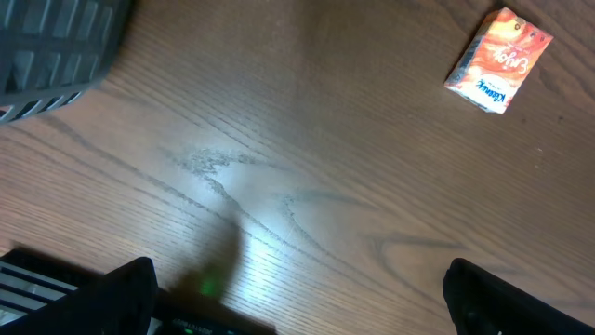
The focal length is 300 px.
> How much does the wrist need to advance for the fingertips to be even with the orange box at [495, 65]?
A) 20 cm B) 38 cm C) 71 cm
A) 20 cm
> I'm trying to aim at the orange box — tell me the sideways and up/down shift.
A) left: 17 cm, up: 4 cm B) right: 17 cm, down: 4 cm C) left: 17 cm, down: 4 cm D) right: 17 cm, up: 4 cm
D) right: 17 cm, up: 4 cm
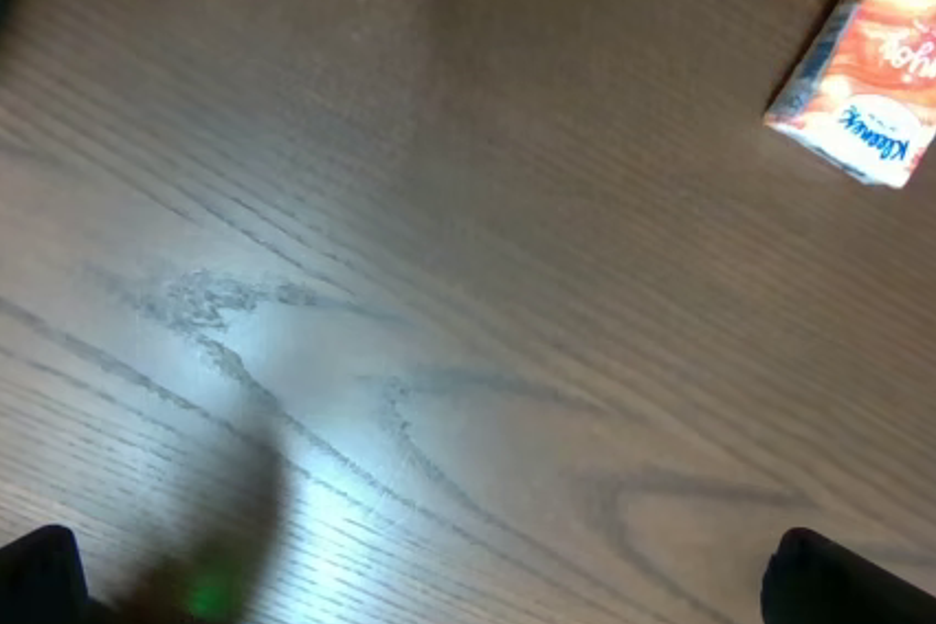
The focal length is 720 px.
> How much does the wrist need to advance for the fingertips to be even with the orange box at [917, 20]?
A) 20 cm B) 10 cm C) 42 cm
A) 20 cm
> I'm trying to aim at the orange box — tell me the sideways and up/down shift.
A) left: 18 cm, up: 6 cm B) right: 18 cm, down: 6 cm C) right: 18 cm, up: 6 cm D) left: 18 cm, down: 6 cm
C) right: 18 cm, up: 6 cm
